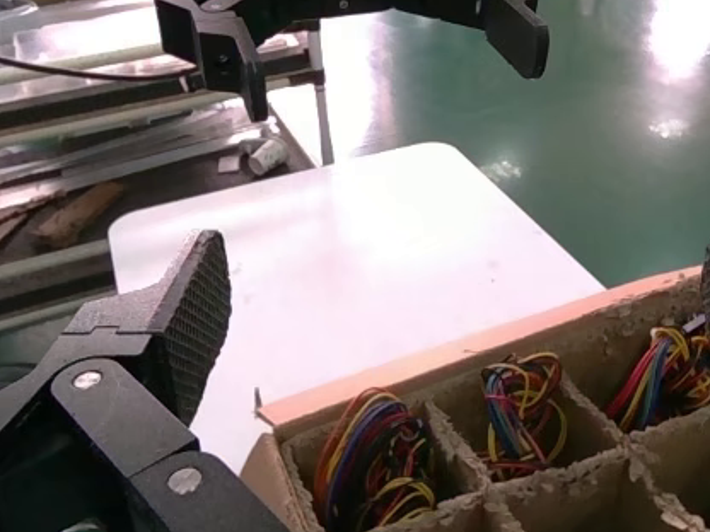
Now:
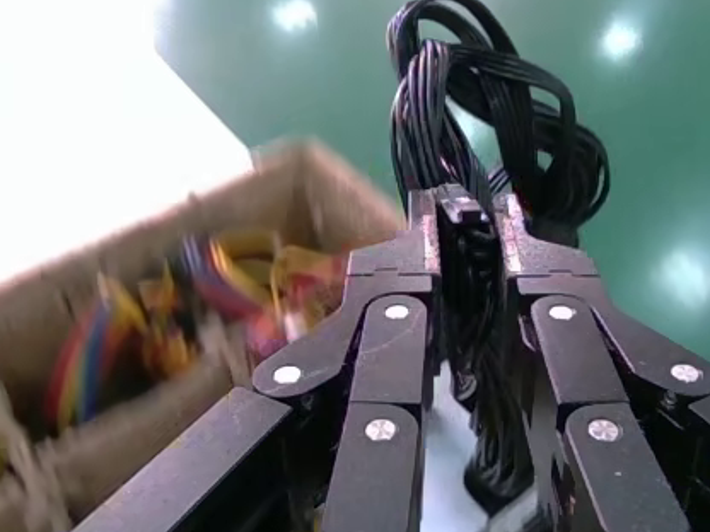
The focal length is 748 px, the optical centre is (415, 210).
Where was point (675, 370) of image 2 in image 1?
on the gripper
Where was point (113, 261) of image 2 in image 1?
[640, 318]
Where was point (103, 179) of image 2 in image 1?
[491, 279]
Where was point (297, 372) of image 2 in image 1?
on the gripper
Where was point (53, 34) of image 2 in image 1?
[433, 165]
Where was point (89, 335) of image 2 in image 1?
[657, 359]
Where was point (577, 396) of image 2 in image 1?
on the gripper
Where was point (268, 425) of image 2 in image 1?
on the gripper
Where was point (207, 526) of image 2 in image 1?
on the gripper
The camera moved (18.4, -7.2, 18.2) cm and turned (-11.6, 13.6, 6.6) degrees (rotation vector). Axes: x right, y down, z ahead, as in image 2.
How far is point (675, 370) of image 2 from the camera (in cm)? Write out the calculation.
In image 1: it moves with the camera, so can't triangulate
Depth by eye ≈ 10.2 cm
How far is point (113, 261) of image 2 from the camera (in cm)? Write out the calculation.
In image 1: (640, 318)
Lens distortion: small
With the camera's turn undone = (640, 318) rotated by (11.6, -13.6, -6.6) degrees = (457, 149)
Parallax in x = 457 - 113 = 344 px
Pixels from centre = 457 - 415 = 42 px
Depth = (focal length · move right - pixels from centre · move ahead) / parallax = (748 · 18.4 - 42 · 18.2) / 344 = (13763.2 - 764.4) / 344 = 12998.8 / 344 = 37.8 cm
